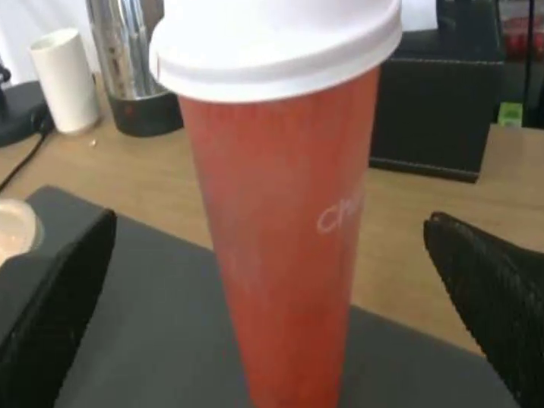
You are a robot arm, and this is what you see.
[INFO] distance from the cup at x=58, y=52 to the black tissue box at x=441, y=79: 455 mm
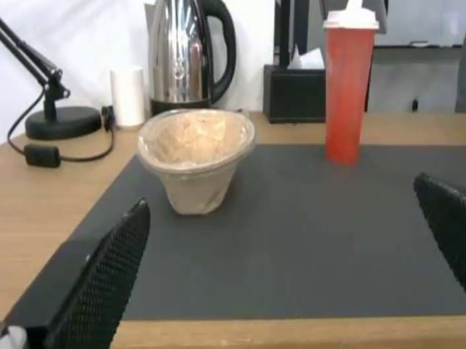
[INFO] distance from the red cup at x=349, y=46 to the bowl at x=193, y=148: 270 mm
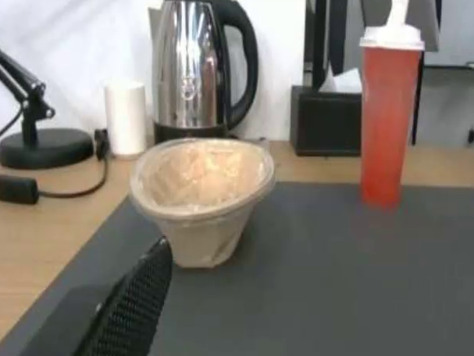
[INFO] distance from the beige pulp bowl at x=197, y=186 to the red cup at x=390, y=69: 275 mm
